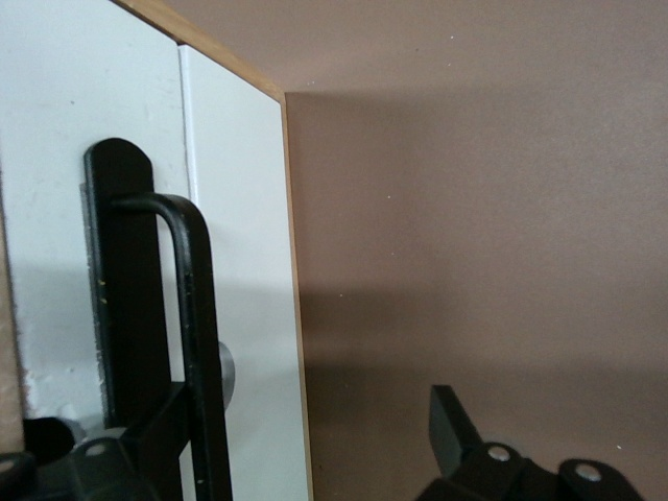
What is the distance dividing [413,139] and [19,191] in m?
0.211

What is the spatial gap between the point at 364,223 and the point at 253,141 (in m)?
0.091

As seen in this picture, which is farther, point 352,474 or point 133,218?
point 352,474

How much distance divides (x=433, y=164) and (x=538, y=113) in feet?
0.218

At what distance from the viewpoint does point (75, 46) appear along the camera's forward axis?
0.142m

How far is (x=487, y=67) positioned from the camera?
0.246 m

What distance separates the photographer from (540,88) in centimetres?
23.7

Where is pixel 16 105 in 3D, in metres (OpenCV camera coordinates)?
(-0.099, -0.046, 0.124)

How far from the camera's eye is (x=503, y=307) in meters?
0.252

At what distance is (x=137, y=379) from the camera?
0.148 meters

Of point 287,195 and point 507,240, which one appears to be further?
point 287,195

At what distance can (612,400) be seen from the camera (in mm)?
235

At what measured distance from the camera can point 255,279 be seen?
0.237 m

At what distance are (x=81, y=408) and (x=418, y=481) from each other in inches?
8.90

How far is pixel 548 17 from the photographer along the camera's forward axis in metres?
0.234

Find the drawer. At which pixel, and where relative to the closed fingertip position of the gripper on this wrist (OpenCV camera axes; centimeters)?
(234, 270), offset (-4.5, -5.4, 5.4)

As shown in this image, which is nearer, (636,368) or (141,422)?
(141,422)

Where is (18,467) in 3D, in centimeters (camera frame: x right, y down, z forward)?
(-7.6, 5.0, 9.5)
